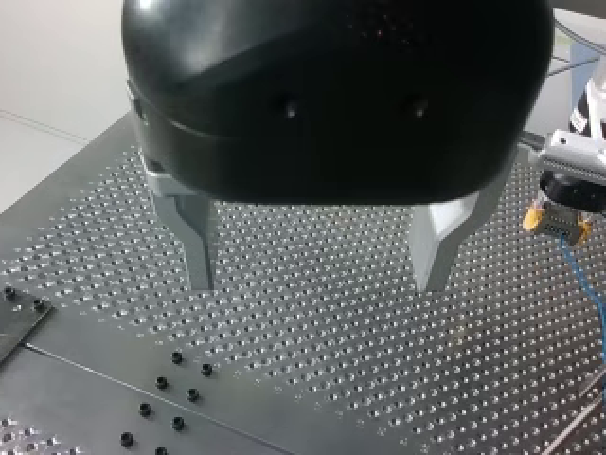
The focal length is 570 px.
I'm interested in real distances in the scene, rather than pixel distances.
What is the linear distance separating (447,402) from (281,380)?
16.4cm

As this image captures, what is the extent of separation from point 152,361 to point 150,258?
137 mm

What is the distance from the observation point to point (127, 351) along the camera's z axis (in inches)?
20.46

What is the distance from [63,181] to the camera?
0.69 metres

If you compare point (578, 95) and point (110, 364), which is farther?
point (578, 95)

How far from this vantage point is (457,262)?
0.73m

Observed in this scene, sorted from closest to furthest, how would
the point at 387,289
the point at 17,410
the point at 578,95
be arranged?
the point at 17,410
the point at 387,289
the point at 578,95

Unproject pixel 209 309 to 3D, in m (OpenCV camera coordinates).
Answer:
(-0.096, 0.084, 0.581)

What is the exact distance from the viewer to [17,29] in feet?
6.26

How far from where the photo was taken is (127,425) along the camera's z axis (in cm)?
46.3

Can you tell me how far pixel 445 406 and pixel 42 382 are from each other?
36.8cm

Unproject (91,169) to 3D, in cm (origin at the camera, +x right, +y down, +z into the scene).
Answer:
(-26.6, -7.3, 71.6)

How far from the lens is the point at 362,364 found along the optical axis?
1.870ft

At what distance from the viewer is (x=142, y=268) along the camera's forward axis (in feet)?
1.99

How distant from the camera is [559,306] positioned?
0.71 m

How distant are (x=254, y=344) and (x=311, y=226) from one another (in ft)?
0.69

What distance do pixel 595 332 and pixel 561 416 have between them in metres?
0.15

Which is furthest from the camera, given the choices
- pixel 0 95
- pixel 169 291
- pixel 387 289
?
pixel 0 95

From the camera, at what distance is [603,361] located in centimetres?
65.2

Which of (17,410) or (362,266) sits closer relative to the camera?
(17,410)

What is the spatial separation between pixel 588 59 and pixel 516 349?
2.935 feet

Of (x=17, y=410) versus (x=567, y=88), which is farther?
(x=567, y=88)

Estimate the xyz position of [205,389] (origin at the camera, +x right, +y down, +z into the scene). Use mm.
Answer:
(-87, 145, 506)
